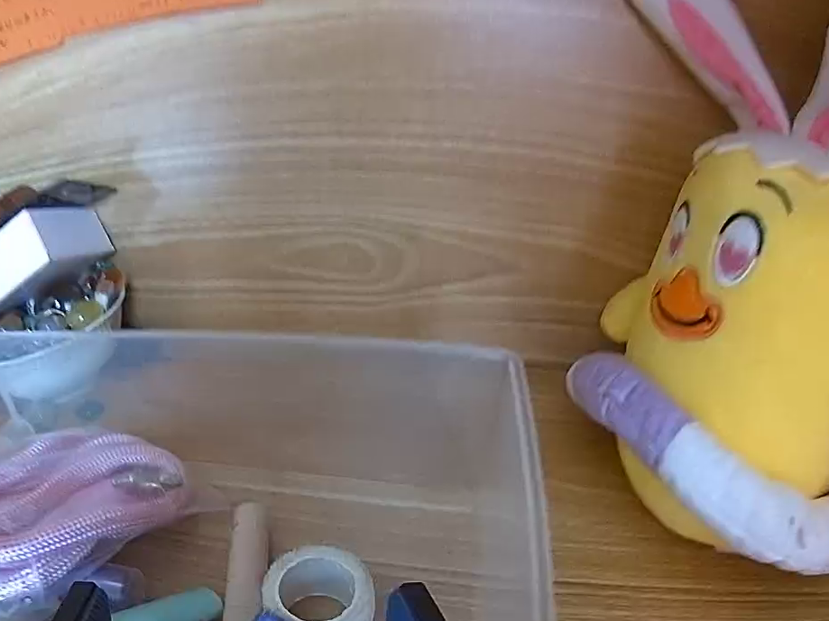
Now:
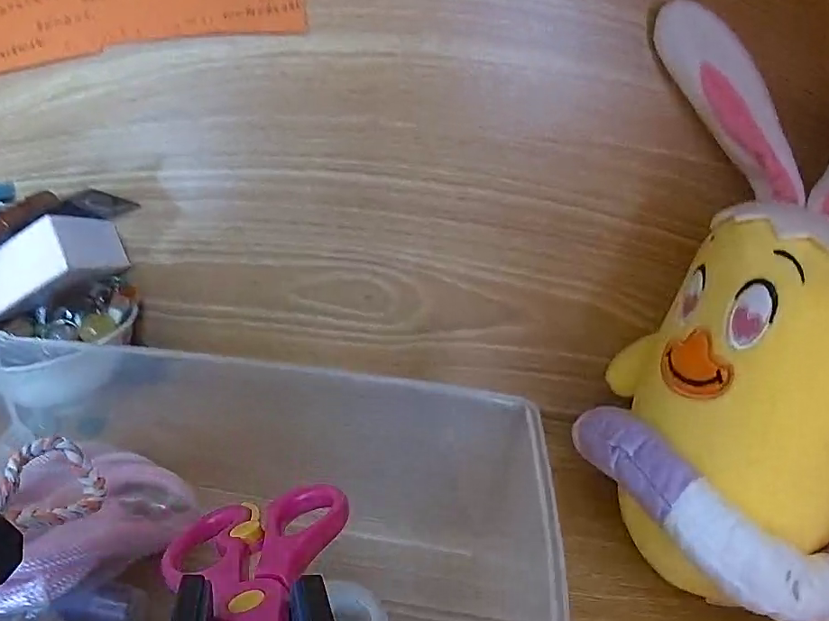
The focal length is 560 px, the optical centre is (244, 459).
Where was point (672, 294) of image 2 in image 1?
[660, 233]
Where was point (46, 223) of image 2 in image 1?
[25, 217]
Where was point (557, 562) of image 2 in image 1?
[540, 517]
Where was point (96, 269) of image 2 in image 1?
[79, 257]
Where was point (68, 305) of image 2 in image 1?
[56, 295]
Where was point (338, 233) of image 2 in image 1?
[316, 199]
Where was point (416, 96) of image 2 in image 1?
[379, 55]
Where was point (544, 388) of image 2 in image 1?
[536, 338]
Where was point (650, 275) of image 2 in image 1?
[638, 216]
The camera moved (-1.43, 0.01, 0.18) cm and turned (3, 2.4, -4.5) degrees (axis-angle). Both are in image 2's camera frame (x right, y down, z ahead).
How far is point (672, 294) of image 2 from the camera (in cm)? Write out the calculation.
Same point in image 1: (660, 233)
Lens distortion: too large to triangulate
Depth by eye ≈ 23.3 cm
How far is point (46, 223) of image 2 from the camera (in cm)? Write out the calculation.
Same point in image 1: (25, 217)
Lens distortion: too large to triangulate
Depth by eye ≈ 26.1 cm
